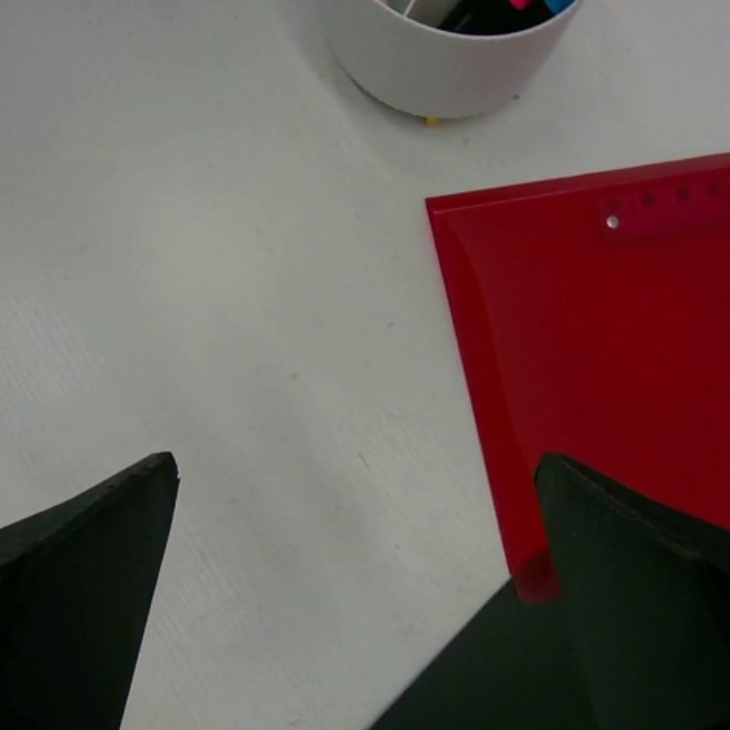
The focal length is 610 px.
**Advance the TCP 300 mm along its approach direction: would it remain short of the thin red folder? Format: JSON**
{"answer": false}

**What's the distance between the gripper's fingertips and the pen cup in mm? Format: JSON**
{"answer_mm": 252}

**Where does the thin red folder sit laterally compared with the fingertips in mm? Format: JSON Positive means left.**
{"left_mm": -190}

